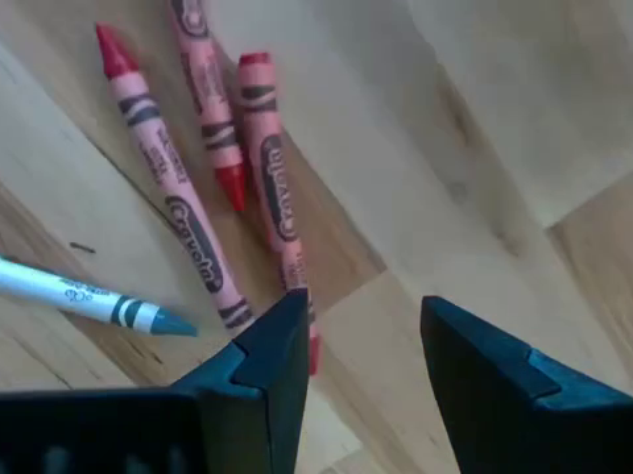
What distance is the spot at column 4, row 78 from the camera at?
about 11.3 cm
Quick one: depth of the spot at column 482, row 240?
about 12.5 cm
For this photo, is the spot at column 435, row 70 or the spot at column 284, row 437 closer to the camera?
the spot at column 284, row 437
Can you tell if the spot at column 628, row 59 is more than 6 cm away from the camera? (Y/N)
Y
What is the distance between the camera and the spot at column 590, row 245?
about 12.6 cm
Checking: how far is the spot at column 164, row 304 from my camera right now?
about 13.2 cm
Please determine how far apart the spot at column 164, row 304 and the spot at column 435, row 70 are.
about 10.3 cm
